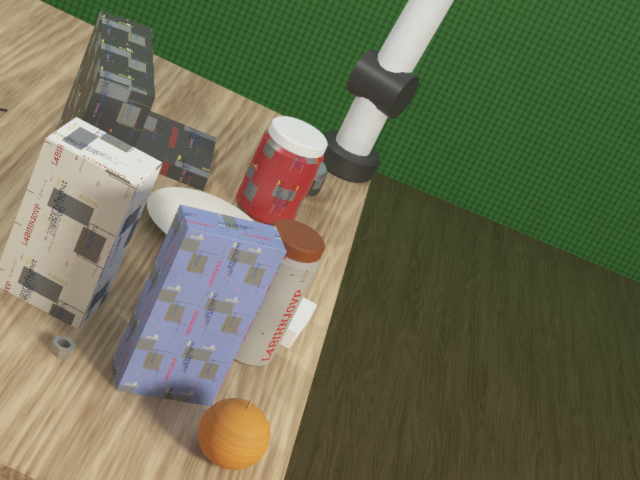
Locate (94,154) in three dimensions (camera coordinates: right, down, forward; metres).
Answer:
(-0.202, -0.076, 1.175)

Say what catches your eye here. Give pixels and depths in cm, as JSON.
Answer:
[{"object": "box", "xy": [197, 306], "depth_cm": 114.7}]

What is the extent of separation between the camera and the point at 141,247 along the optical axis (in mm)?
1405

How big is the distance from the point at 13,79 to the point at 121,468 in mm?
683

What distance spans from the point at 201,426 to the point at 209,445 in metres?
0.020

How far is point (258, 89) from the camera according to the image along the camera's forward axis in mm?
4098

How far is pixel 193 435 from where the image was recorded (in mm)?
1170

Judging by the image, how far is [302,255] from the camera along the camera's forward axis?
1236 millimetres

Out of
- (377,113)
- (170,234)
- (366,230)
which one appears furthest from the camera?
(366,230)

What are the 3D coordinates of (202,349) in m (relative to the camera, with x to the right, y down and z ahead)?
(-0.105, 0.098, 1.176)

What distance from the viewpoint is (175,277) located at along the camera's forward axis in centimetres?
112.4

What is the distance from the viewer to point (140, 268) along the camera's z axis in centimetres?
136.9

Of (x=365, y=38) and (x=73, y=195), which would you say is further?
(x=365, y=38)

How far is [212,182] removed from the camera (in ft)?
5.267

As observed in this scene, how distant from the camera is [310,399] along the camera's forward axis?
295.5cm

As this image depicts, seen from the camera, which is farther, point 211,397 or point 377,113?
point 377,113

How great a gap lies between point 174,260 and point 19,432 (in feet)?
0.624

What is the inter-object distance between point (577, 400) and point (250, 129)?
194.9 cm
